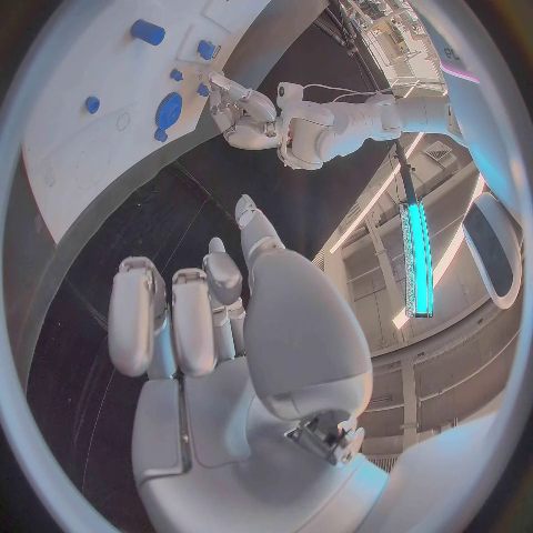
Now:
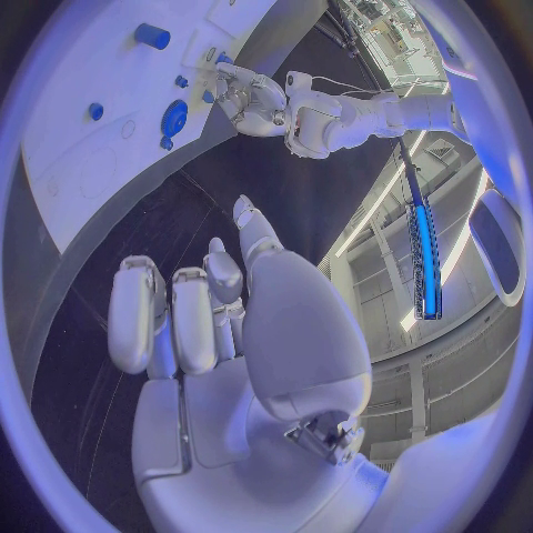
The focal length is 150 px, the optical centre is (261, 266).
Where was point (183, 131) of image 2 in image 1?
[178, 123]
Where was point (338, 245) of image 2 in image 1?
[332, 242]
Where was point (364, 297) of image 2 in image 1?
[358, 293]
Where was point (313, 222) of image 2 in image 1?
[308, 218]
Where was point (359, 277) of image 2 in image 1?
[352, 273]
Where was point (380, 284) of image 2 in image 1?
[373, 282]
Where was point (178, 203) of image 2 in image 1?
[172, 195]
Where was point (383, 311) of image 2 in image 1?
[376, 308]
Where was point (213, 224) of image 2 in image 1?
[208, 218]
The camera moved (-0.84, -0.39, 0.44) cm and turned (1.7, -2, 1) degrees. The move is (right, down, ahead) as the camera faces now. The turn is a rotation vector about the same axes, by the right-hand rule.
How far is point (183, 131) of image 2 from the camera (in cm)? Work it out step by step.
Same point in image 1: (178, 123)
Lens distortion: too large to triangulate
Depth ≈ 26.3 cm
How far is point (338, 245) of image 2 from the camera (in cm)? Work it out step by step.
Same point in image 1: (332, 242)
Lens distortion: too large to triangulate
Depth ≈ 251.4 cm
